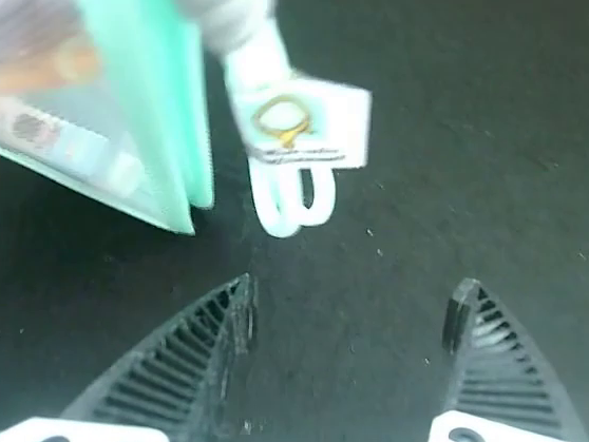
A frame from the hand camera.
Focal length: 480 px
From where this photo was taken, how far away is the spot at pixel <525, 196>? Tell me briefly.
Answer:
About 23.1 centimeters.
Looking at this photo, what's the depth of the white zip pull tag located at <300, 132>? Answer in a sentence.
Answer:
It's 11.4 centimeters away.
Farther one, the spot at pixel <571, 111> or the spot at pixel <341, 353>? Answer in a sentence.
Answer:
I'd go with the spot at pixel <571, 111>.
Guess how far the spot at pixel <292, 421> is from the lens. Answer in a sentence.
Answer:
The spot at pixel <292, 421> sits about 19.9 centimeters away.
